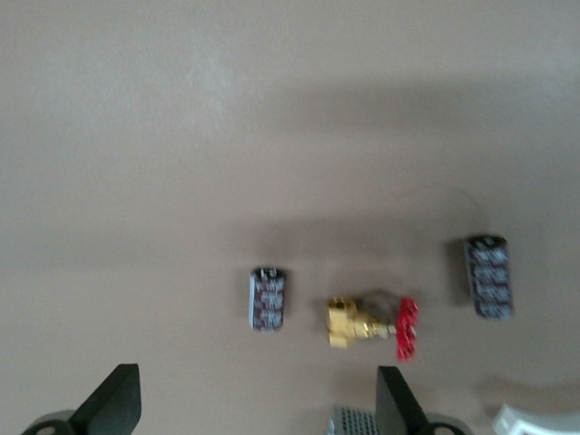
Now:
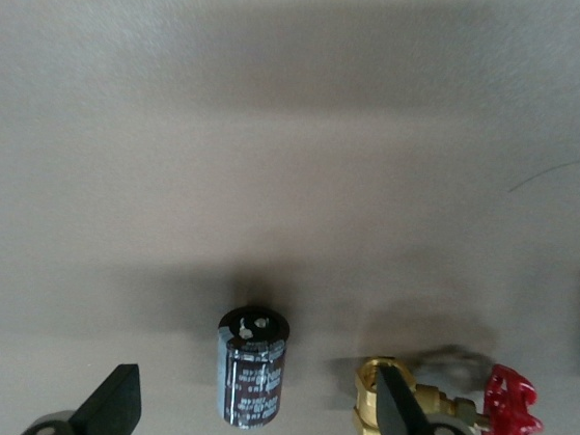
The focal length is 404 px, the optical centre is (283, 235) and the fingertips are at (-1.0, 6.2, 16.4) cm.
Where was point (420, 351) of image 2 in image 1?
[362, 292]
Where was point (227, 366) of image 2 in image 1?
[255, 293]
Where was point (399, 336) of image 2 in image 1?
[349, 283]
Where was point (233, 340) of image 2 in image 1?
[258, 279]
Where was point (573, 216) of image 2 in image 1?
[432, 213]
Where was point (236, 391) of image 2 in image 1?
[259, 308]
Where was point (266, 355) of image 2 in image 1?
[275, 287]
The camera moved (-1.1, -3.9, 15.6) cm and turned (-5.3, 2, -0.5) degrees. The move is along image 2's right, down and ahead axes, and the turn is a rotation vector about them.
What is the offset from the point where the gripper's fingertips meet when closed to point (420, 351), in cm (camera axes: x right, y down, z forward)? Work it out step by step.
In image 1: (362, 292)
Lens distortion: small
Without the rotation = (362, 292) rotated by (5.3, -2, 0.5) degrees = (346, 255)
Parallax in y = 255 − 351 = -96 px
Pixels from centre = 255 − 235 = 20 px
Depth = (focal length × move down − pixels from centre × move ahead) ÷ parallax = (404 × (-3.9) − 20 × 15.6) ÷ (-96) = (-1575.6 − 312) ÷ (-96) = -1887.6 ÷ (-96) = 19.7 cm
Right of the camera = (x − centre x) × depth ÷ focal length = (420 − 283) × 19.7 ÷ 404 = 6.7 cm
Down from the camera = (y − centre y) × depth ÷ focal length = (351 − 235) × 19.7 ÷ 404 = 5.7 cm
From the fingertips = (right, down, depth) − fingertips = (6.7, 5.7, 19.7) − (-1.0, 6.2, 16.4) = (7.7, -0.5, 3.3) cm
Between the fingers? no
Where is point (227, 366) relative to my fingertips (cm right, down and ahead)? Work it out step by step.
In image 1: (255, 293)
Lens distortion: small
Without the rotation = (255, 293) rotated by (5.3, -2, 0.5) degrees = (241, 255)
Parallax in y = 255 − 366 = -111 px
Pixels from centre = 255 − 235 = 20 px
Depth = (focal length × move down − pixels from centre × move ahead) ÷ parallax = (404 × (-3.9) − 20 × 15.6) ÷ (-111) = (-1575.6 − 312) ÷ (-111) = -1887.6 ÷ (-111) = 17.0 cm
Right of the camera = (x − centre x) × depth ÷ focal length = (227 − 283) × 17.0 ÷ 404 = -2.4 cm
Down from the camera = (y − centre y) × depth ÷ focal length = (366 − 235) × 17.0 ÷ 404 = 5.5 cm
From the fingertips = (right, down, depth) − fingertips = (-2.4, 5.5, 17.0) − (-1.0, 6.2, 16.4) = (-1.4, -0.7, 0.6) cm
Between the fingers? maybe
